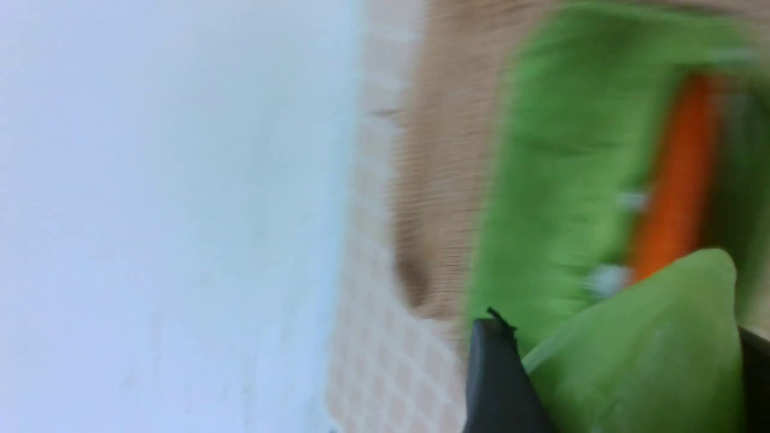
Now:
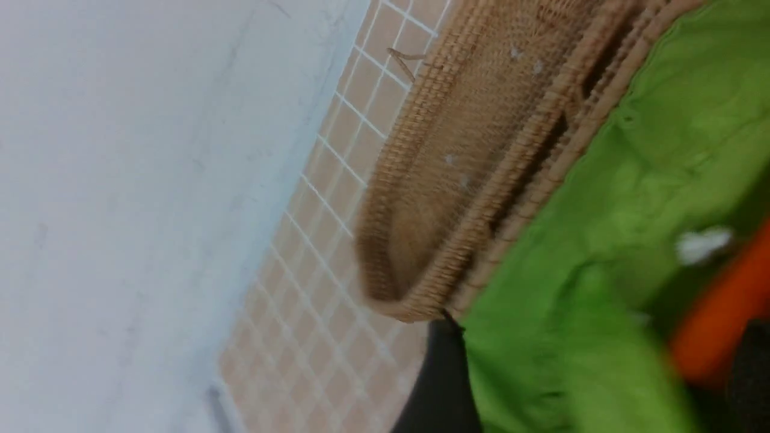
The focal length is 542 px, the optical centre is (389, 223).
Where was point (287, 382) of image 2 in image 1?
[383, 406]
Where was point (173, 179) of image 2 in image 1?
[247, 257]
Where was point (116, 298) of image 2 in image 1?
[227, 367]
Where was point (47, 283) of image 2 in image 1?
[171, 366]
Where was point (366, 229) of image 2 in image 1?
[401, 253]
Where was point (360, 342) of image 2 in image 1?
[430, 352]
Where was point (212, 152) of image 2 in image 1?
[272, 227]
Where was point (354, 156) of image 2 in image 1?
[385, 198]
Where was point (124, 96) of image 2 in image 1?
[194, 202]
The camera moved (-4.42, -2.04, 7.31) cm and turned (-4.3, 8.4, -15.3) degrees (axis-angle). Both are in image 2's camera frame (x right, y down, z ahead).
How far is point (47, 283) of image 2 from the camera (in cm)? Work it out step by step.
Same point in image 1: (171, 366)
Lens distortion: small
Corrected for the turn = (171, 366) rotated by (4.3, -8.4, 15.3) degrees = (49, 256)
Disparity in y = 256 - 283 = -27 px
Pixels from centre = 256 - 223 = 33 px
Depth = (focal length * move down - pixels from centre * move ahead) / disparity = (542 * (-2.04) - 33 * 7.31) / (-27) = (-1105.68 - 241.23) / (-27) = -1346.91 / (-27) = 49.9 cm
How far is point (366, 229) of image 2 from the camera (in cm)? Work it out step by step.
Same point in image 1: (401, 253)
Lens distortion: small
Corrected for the turn = (401, 253) rotated by (4.3, -8.4, 15.3) degrees = (319, 204)
Disparity in x = 319 - 366 = -47 px
Pixels from centre = 319 - 389 = -70 px
Depth = (focal length * move right - pixels from centre * move ahead) / disparity = (542 * (-4.42) - (-70) * 7.31) / (-47) = (-2395.64 - (-511.7)) / (-47) = -1883.94 / (-47) = 40.1 cm
